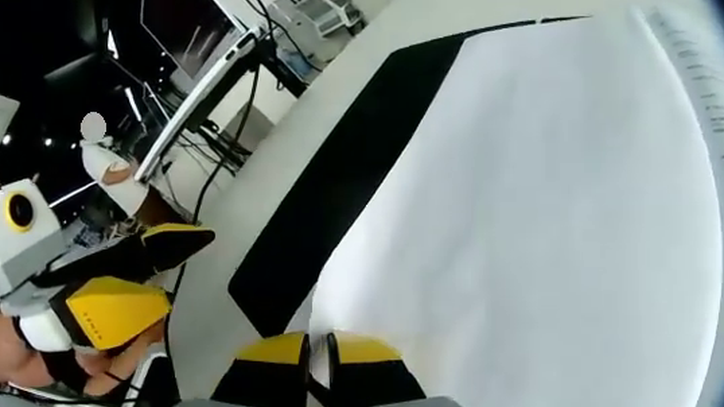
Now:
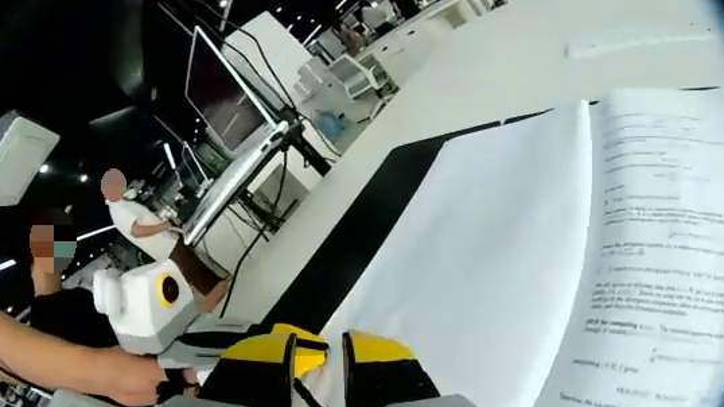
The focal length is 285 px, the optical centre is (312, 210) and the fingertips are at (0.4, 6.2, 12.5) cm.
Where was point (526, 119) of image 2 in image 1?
[567, 20]
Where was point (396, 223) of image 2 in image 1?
[413, 133]
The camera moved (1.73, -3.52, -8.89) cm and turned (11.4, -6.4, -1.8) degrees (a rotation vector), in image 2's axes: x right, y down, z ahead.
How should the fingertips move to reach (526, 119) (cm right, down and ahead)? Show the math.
Same point in image 1: (567, 20)
Lens distortion: too large to triangulate
Depth ≈ 20.8 cm
Right of the camera ≈ 20.8 cm
Down from the camera ≈ -8.9 cm
Offset = (right, down, depth) - fingertips = (20.8, -8.9, 20.8) - (0.4, 6.2, 12.5) = (20.4, -15.1, 8.3) cm
If I closed now, would that point be between the fingertips? no
